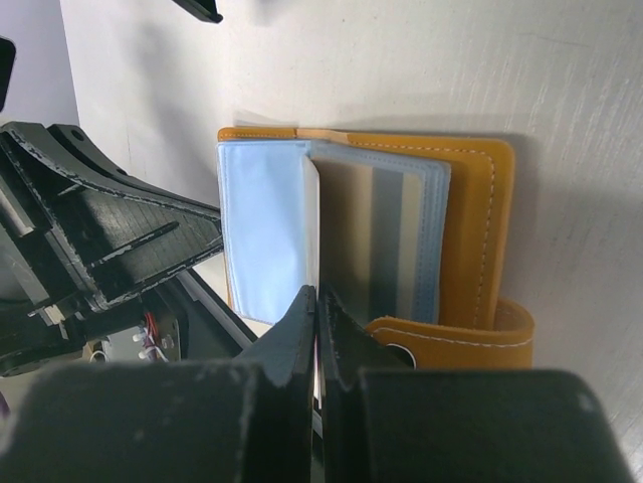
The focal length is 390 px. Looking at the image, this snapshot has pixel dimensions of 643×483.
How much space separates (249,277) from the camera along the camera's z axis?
0.654 feet

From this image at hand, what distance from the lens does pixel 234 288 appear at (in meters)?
0.210

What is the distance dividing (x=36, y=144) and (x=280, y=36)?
0.127 metres

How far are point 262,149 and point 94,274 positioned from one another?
0.108m

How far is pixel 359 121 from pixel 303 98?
0.034m

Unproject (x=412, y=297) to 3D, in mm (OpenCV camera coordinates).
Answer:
(30, 17, 132)

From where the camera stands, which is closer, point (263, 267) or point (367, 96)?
point (367, 96)

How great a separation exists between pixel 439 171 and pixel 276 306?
0.111 metres

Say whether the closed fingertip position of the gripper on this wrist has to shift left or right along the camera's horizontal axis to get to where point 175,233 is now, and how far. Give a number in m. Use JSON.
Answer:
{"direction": "left", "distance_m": 0.077}

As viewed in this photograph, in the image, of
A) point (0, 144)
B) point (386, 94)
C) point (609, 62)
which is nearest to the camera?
point (609, 62)

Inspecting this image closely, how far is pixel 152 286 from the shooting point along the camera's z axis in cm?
20.6

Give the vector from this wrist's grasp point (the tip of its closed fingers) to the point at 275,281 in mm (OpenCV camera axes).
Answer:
(-21, -1, 39)

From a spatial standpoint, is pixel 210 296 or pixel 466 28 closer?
pixel 466 28

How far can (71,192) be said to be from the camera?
0.645 ft

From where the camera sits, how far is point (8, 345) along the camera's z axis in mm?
290

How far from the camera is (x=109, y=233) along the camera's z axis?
20.4cm

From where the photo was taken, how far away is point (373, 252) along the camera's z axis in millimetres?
140

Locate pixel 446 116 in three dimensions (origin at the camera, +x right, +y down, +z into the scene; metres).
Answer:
(0.037, -0.039, 0.116)

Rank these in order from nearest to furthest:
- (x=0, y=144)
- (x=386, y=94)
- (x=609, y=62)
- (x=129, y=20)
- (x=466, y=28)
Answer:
(x=609, y=62)
(x=466, y=28)
(x=386, y=94)
(x=0, y=144)
(x=129, y=20)

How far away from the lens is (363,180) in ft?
0.442

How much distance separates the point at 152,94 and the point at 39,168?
5.06 inches

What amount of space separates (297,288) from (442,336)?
0.283ft

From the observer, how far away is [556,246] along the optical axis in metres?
0.101

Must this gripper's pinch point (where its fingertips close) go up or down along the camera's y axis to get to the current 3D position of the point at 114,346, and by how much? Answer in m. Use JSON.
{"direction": "down", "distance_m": 0.102}

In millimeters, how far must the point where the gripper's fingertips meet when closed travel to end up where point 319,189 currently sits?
40

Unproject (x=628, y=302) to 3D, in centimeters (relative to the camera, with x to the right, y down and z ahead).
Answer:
(7.2, 1.3, 9.1)

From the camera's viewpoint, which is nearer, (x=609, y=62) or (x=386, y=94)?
(x=609, y=62)
